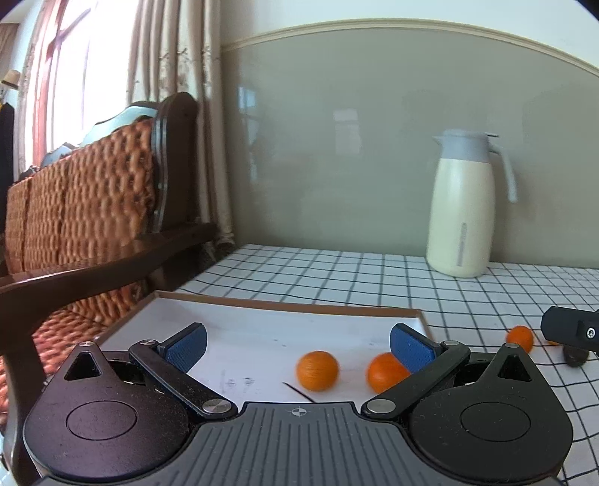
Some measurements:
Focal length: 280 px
How wide does the hand have to open to take the small round orange fruit located at column 317, row 370? 3.8 centimetres
